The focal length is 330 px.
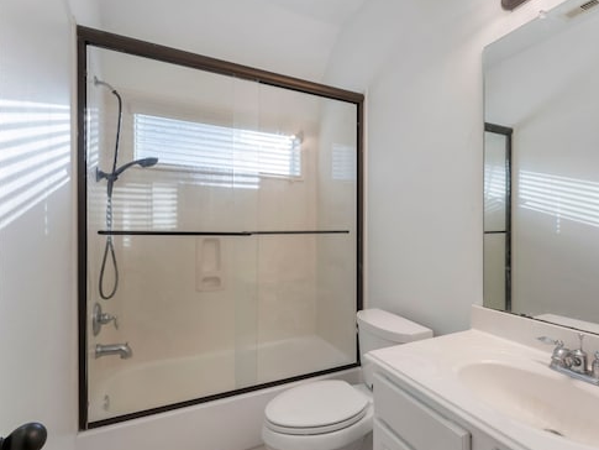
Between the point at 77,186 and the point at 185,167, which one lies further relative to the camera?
the point at 185,167

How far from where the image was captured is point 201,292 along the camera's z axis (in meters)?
2.31

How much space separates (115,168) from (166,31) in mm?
965

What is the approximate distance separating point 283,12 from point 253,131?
0.85 meters

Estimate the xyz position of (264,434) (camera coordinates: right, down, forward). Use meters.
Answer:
(-0.13, 0.85, 1.31)

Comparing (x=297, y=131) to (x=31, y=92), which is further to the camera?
(x=297, y=131)

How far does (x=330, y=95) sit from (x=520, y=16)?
1.16 meters

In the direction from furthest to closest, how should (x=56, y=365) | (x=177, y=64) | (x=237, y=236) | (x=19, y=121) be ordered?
1. (x=237, y=236)
2. (x=177, y=64)
3. (x=56, y=365)
4. (x=19, y=121)

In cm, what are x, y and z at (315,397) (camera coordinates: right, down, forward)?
(8, 79, 145)

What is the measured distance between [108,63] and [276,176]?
1110 millimetres

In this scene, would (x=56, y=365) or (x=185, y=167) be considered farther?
(x=185, y=167)

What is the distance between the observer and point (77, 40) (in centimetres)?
156

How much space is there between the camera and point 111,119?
1.94 meters

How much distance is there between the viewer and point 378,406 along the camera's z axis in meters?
0.98

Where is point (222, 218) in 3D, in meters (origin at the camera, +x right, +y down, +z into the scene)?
(-0.48, -0.04, 2.17)

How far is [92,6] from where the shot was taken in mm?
1872

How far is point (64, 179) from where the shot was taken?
136 centimetres

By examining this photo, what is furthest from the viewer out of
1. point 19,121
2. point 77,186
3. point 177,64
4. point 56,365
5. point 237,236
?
point 237,236

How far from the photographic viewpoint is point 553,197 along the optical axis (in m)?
1.08

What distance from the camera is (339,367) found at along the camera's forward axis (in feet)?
6.86

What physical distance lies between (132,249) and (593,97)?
2.30 metres

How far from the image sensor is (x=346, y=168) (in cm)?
227

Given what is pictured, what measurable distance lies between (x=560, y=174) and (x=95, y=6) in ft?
7.97
